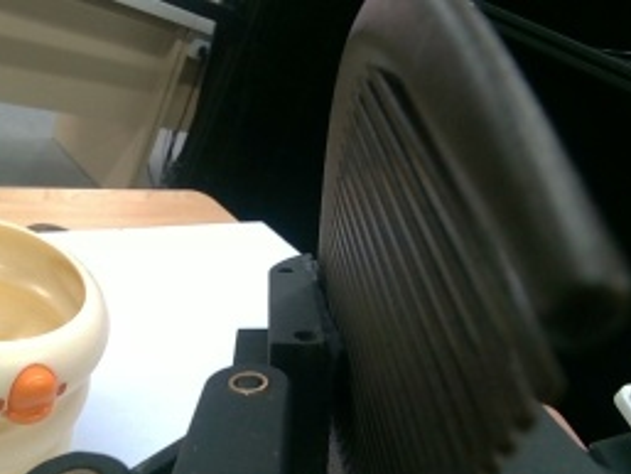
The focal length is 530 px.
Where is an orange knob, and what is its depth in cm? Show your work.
Position in the image: (33, 389)
Edges: (23, 422), (42, 366)
Apparent size = √((42 - 23)² + (422 - 366)²) = 59 px
True size ≈ 2.1 cm
Distance = focal length × true size / apparent size = 530 × 2.1 / 59 = 18.9 cm
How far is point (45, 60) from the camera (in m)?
1.47
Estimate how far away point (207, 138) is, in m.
1.46
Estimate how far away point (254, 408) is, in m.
0.07
